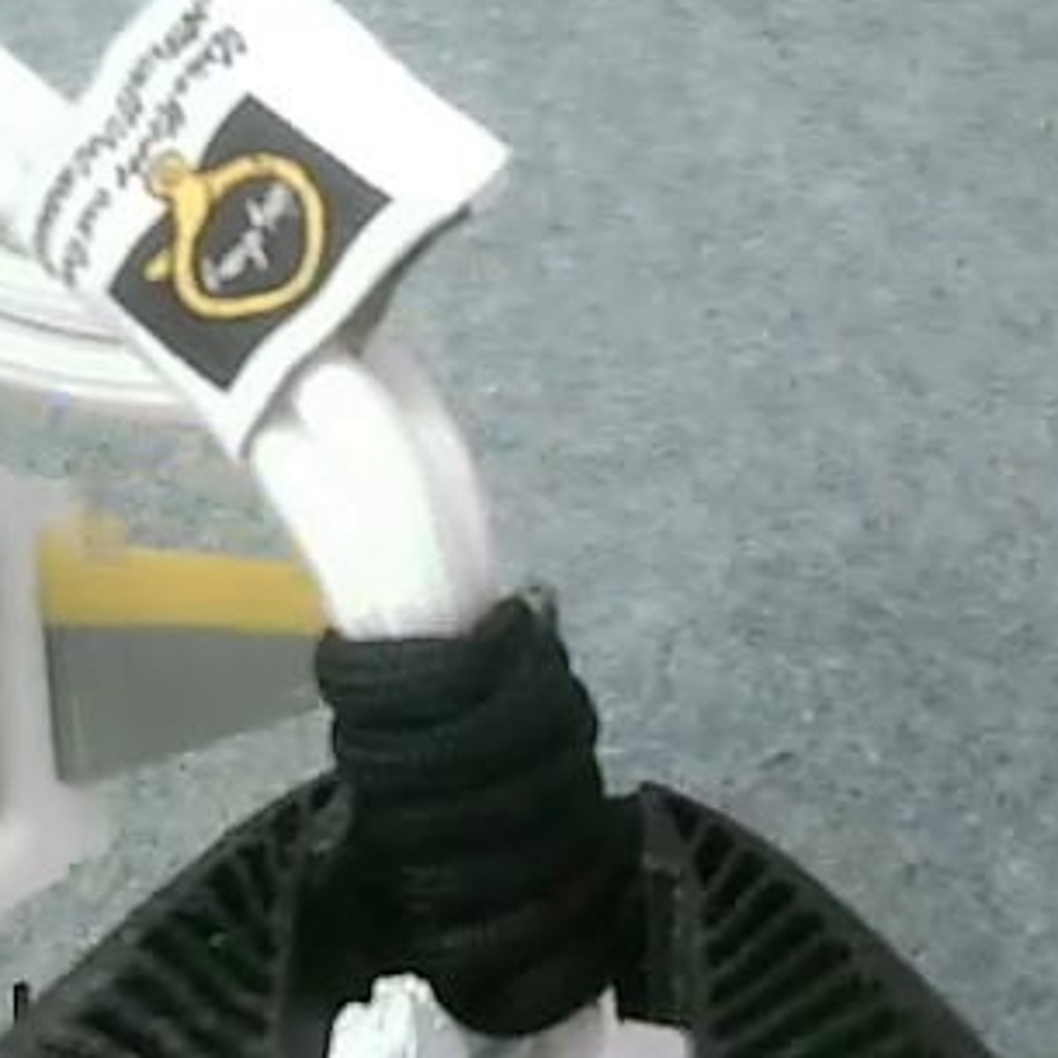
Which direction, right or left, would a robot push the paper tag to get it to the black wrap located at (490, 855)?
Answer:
right
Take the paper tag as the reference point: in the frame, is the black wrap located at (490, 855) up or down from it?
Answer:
down
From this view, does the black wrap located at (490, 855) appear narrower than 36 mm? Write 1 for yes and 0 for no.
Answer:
1
